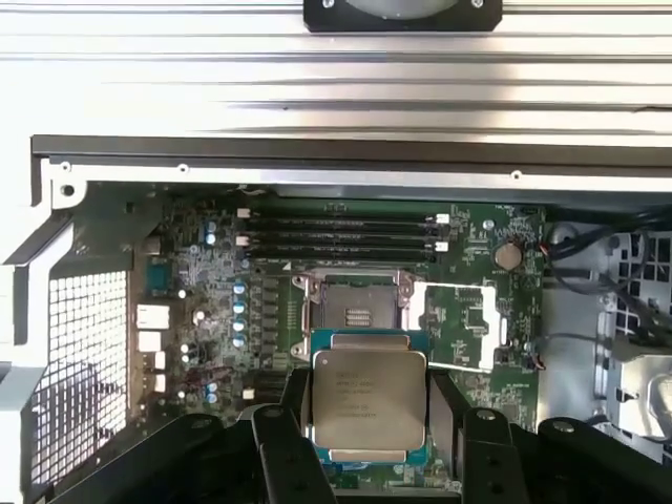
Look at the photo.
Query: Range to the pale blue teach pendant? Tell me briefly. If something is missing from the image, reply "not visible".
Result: not visible
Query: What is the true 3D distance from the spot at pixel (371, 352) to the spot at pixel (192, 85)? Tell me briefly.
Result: Roughly 0.129 metres in a straight line.
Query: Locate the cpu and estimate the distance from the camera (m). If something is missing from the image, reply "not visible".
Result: (368, 403), 0.157 metres
